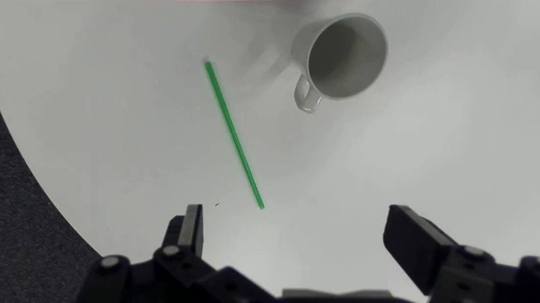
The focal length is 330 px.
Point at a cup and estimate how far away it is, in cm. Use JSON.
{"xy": [341, 43], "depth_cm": 41.7}
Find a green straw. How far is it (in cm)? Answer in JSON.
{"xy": [208, 64], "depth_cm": 44.1}
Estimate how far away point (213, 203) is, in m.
0.548
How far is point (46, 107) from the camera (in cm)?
45.1
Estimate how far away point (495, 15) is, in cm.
44.1
